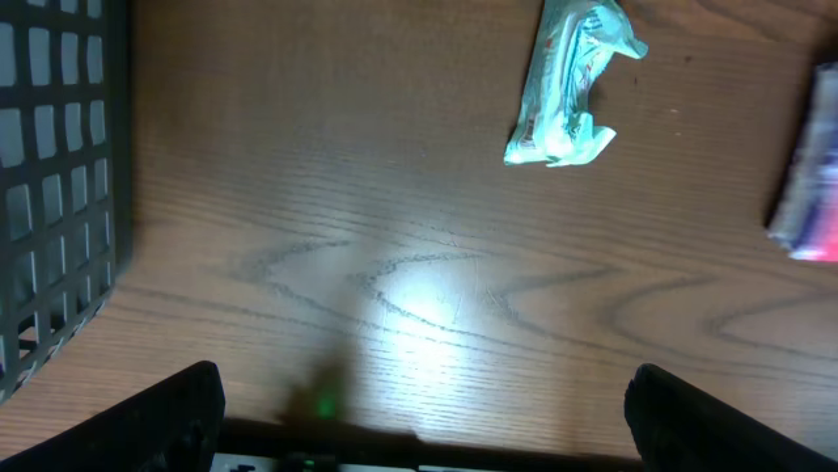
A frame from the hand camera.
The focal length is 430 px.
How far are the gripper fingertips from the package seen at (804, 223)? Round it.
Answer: ~36 cm.
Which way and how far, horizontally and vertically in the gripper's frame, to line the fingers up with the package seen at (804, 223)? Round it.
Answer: Right: 28 cm, down: 6 cm.
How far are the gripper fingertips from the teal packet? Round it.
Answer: ~24 cm.
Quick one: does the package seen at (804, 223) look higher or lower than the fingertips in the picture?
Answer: Higher.
